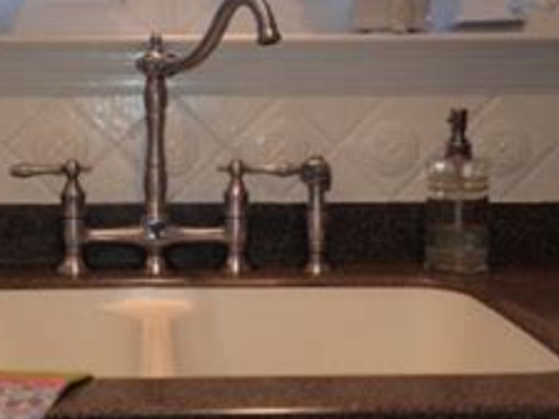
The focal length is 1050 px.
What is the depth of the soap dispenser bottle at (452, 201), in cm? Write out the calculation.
Opposite edges: (458, 107), (455, 274)
Actual span ≈ 20.5 cm
Span in pixels = √((458 − 455)² + (274 − 107)²) = 167 px
Distance = focal length × actual span / span in pixels = 1050 × 20.5 / 167 = 128.9 cm
